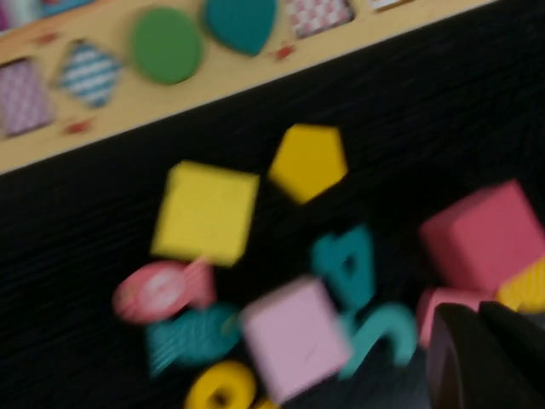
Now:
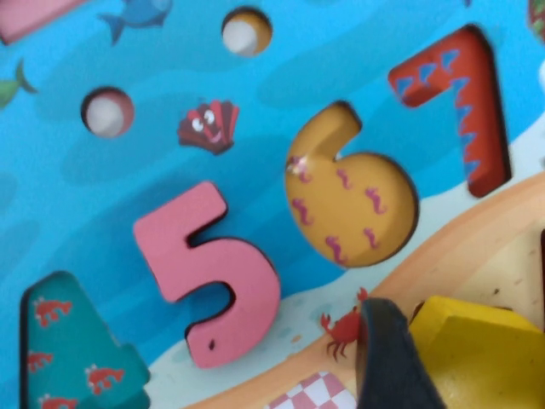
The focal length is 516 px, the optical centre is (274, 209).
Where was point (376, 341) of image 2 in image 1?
on the gripper
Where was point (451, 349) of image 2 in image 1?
out of view
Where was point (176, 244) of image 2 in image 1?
out of view
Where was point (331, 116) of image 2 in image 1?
out of view
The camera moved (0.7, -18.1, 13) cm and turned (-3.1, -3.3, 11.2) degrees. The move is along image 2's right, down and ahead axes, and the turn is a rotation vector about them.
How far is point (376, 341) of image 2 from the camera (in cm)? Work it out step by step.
Match in image 1: it moves with the camera, so can't triangulate
Estimated depth ≈ 9.2 cm
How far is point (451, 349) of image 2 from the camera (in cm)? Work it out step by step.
Match in image 1: out of view, so can't triangulate
Estimated depth ≈ 11.2 cm
